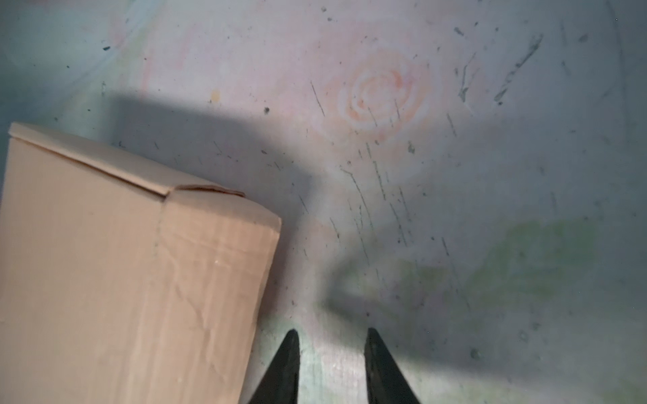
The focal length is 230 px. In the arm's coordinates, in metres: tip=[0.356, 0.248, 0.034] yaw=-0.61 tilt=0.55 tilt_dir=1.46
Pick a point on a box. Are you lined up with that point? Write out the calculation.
Box: at (138, 251)
Going straight down, the gripper lands at: (337, 321)
Offset right in the image: about -0.063 m
Offset up in the image: about 0.036 m
Image right, in the arm's axes = (cos(yaw), sin(yaw)) = (cos(-0.61), sin(-0.61)) = (0.820, -0.573)
Image up, in the arm's axes = (-sin(yaw), cos(yaw)) = (0.573, 0.820)
Move = offset right * image right + offset up * image up = -0.063 * (0.820, -0.573) + 0.036 * (0.573, 0.820) = (-0.031, 0.066) m
New position = tip + move = (0.356, 0.248) + (-0.031, 0.066) = (0.325, 0.314) m
Length of the move = sqrt((-0.031)^2 + 0.066^2) = 0.073 m
Lined up (within 0.02 m)? 0.073 >= 0.02, so no
